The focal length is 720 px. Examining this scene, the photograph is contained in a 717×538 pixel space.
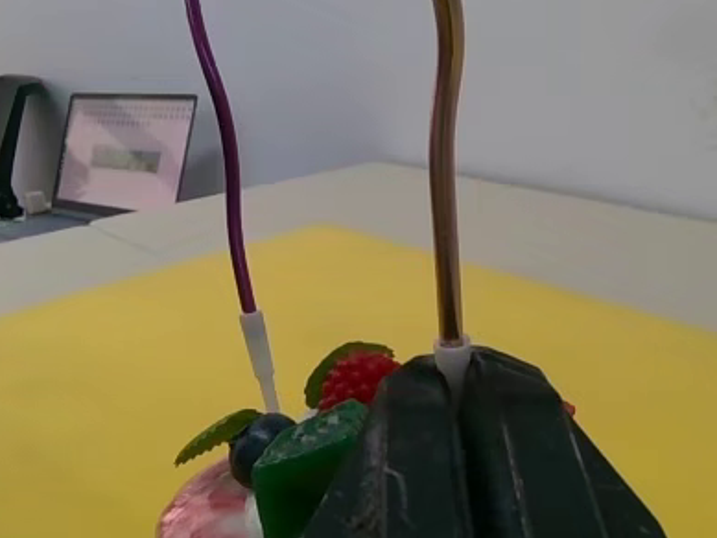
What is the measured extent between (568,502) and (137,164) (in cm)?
133.4

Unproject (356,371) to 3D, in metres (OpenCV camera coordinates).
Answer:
(0.000, 0.021, 0.145)

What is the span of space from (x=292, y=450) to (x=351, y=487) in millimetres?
57

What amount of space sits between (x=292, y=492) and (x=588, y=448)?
0.062m

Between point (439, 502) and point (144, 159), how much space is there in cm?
131.6

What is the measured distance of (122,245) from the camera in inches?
25.07

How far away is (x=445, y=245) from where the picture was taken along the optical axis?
0.315ft

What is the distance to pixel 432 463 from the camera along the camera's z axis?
0.068m

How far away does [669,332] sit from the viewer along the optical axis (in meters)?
0.401

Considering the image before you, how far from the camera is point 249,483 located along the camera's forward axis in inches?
5.22

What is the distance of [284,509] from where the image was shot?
0.397ft

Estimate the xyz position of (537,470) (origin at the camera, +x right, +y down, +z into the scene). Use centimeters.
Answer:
(1.7, 2.0, 6.8)

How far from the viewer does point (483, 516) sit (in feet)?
0.221

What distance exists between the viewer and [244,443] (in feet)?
0.439

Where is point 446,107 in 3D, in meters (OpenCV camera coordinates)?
(0.011, -0.020, 0.091)

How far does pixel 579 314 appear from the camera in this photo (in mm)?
425
